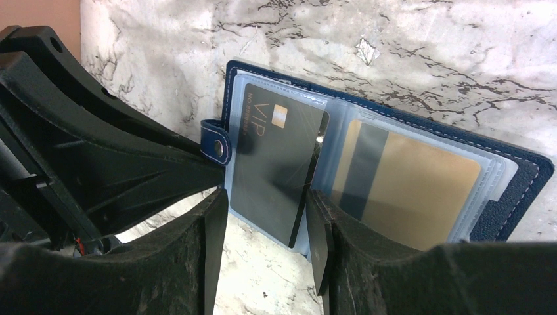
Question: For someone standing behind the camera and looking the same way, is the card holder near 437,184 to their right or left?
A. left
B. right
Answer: B.

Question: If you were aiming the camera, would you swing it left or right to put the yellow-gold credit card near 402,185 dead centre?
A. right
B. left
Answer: A.

